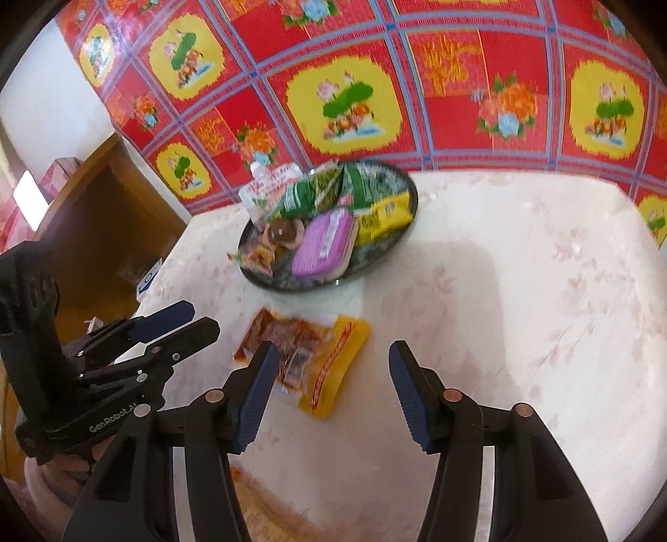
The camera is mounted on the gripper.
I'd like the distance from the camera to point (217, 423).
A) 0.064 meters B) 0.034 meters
A
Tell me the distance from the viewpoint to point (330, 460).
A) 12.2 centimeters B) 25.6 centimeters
A
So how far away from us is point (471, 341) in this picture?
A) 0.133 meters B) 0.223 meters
A
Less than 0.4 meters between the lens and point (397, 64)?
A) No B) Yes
B
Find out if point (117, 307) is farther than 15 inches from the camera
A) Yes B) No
A
